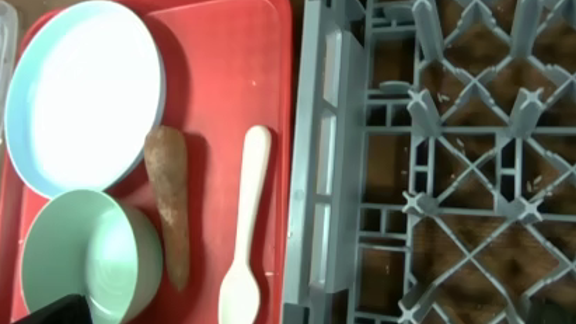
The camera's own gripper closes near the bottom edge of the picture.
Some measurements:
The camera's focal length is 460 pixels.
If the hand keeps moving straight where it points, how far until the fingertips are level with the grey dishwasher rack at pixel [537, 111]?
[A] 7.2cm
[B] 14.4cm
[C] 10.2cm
B
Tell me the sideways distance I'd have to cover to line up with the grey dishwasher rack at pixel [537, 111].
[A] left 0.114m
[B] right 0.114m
B
